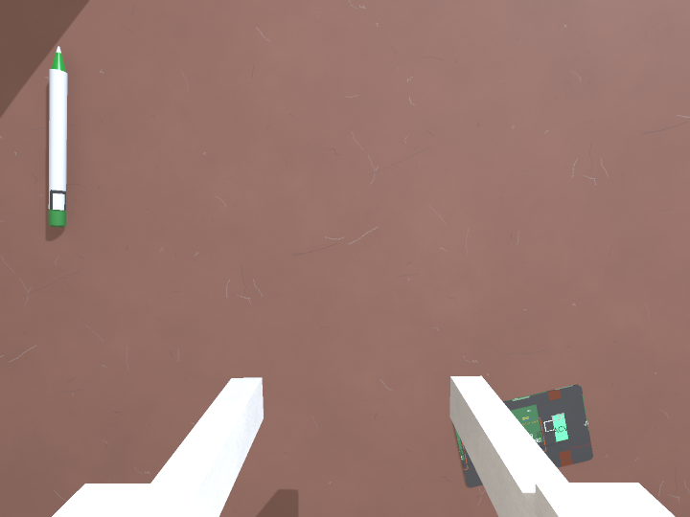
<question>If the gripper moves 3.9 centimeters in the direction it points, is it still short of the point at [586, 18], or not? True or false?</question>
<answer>True.</answer>
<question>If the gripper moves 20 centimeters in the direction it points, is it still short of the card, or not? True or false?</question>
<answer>False.</answer>
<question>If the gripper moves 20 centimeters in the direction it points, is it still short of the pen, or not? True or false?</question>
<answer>False.</answer>
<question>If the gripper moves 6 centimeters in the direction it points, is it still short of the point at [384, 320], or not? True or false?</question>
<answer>True.</answer>
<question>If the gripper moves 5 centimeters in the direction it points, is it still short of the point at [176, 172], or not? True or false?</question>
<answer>True.</answer>
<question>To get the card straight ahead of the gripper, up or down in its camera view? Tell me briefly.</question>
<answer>Shift down.</answer>
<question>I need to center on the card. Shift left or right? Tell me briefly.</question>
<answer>My answer: right.</answer>
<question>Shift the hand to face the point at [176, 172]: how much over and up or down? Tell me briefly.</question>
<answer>Approximately 10.7 centimeters to the left and 10.2 centimeters up.</answer>
